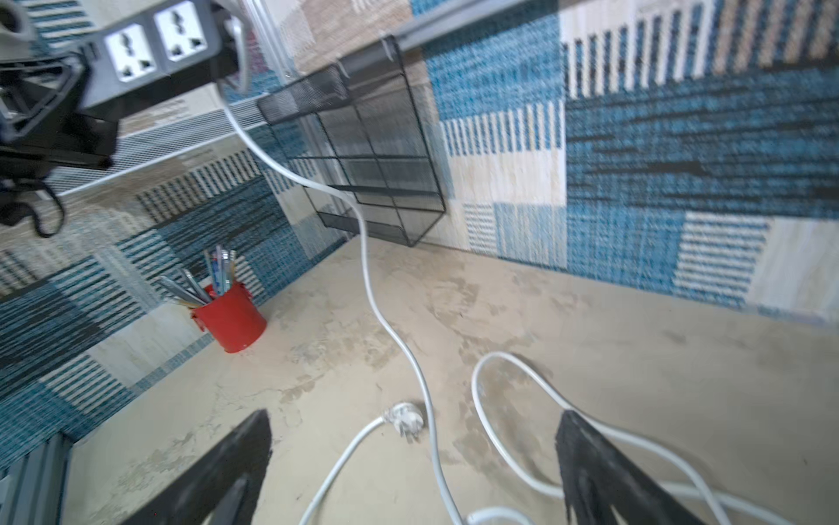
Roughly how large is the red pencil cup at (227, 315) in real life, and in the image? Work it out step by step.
Actual size: about 11.2 cm
Edges: (216, 298), (247, 346)
Size in the image = sqrt((247 - 216)^2 + (346 - 298)^2) = 57 px
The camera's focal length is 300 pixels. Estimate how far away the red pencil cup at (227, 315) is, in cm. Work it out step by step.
Distance from the camera = focal length * actual size / size in the image = 300 * 11.2 / 57 = 58.9 cm
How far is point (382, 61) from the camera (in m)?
0.502
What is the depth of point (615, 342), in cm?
37.4
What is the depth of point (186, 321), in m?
0.689
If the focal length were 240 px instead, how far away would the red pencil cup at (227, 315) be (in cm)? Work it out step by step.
Distance from the camera = focal length * actual size / size in the image = 240 * 11.2 / 57 = 47.2 cm
